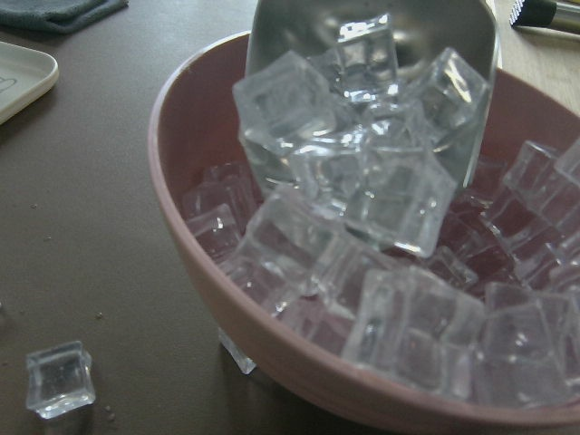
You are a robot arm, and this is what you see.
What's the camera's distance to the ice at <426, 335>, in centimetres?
12.0 cm
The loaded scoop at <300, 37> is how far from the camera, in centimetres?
18.1 cm
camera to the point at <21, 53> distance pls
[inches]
13.8 in
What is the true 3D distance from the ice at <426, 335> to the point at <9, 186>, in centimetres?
26.6 cm
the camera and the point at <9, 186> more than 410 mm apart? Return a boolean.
False
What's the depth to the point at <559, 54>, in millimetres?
411 mm
